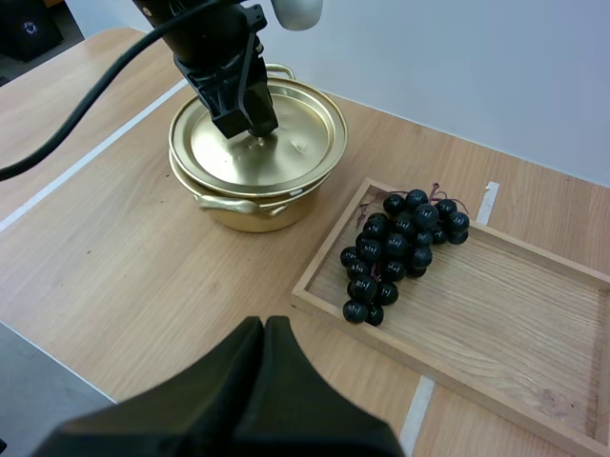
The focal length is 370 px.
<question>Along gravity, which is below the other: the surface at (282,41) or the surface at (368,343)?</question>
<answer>The surface at (368,343).</answer>
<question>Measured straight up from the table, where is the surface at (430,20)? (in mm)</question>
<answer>Around 129 mm.</answer>
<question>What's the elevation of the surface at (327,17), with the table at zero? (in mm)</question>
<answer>Around 103 mm.</answer>
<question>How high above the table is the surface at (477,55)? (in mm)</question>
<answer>Around 106 mm.</answer>
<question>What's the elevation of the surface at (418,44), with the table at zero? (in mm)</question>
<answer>Around 101 mm.</answer>
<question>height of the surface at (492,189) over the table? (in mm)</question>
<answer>Around 0 mm.</answer>
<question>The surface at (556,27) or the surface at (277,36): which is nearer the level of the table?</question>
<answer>The surface at (277,36).</answer>
